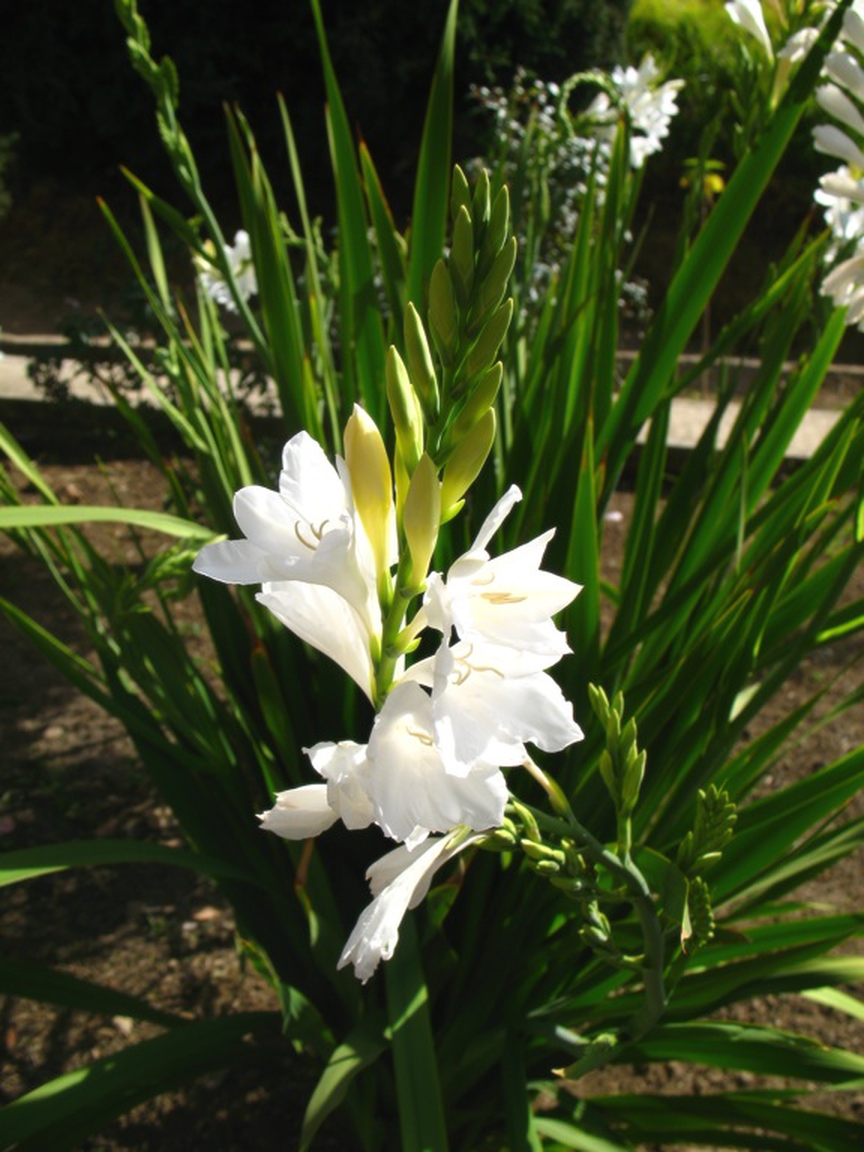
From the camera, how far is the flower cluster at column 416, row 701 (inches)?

18.1

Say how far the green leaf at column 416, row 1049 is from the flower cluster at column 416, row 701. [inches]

10.3

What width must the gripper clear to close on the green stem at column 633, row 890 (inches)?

0.2

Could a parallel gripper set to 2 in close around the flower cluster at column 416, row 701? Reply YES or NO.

NO

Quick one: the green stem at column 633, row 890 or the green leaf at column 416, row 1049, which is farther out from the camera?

green leaf

